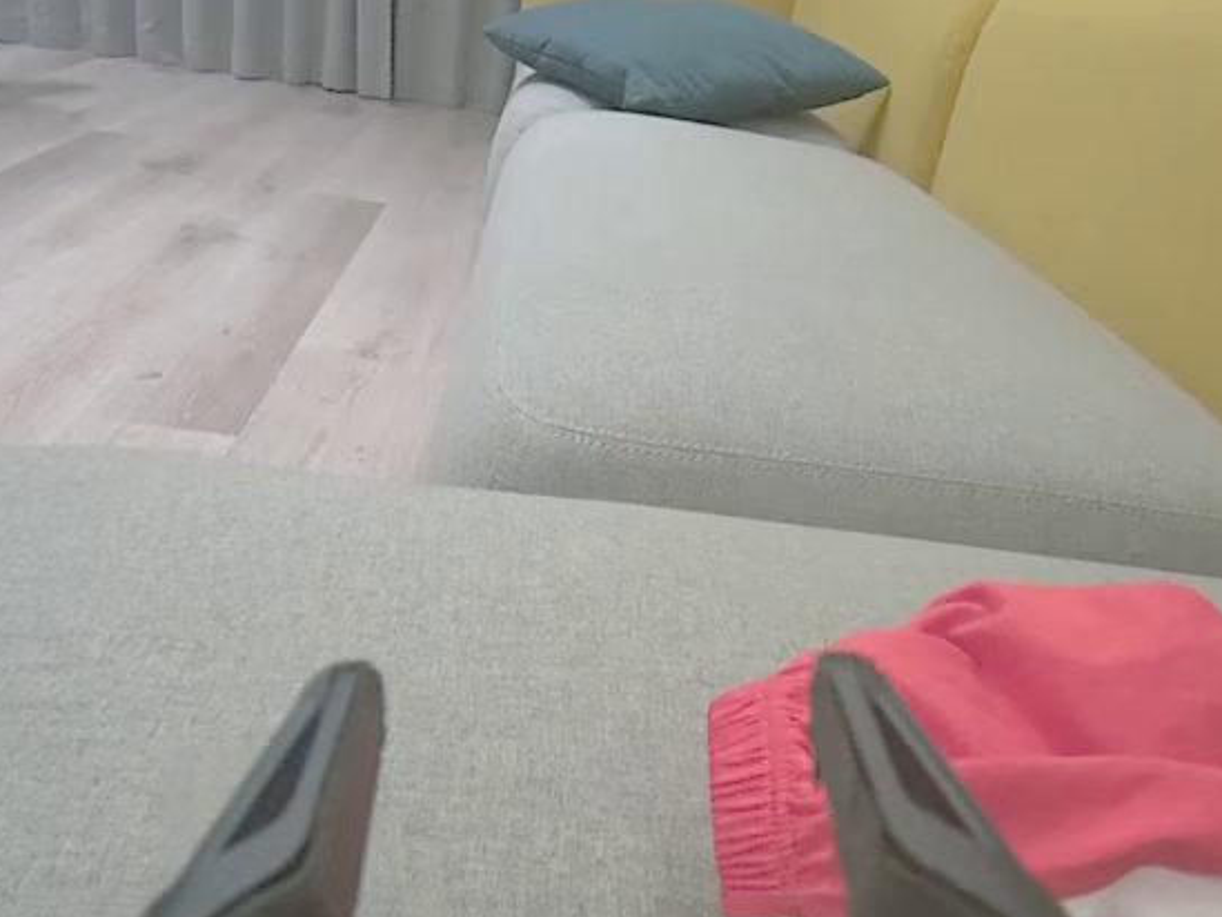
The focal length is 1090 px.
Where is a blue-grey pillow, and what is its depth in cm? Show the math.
Position in the image: (664, 56)
Edges: (517, 60), (862, 60)
Size in pixels = 862 - 517 = 345 px
Real size ≈ 54.6 cm
Depth = focal length · real size / size in pixels = 1090 · 54.6 / 345 = 172.5 cm
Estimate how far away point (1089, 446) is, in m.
0.67
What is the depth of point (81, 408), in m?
1.29
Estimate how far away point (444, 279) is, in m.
1.93
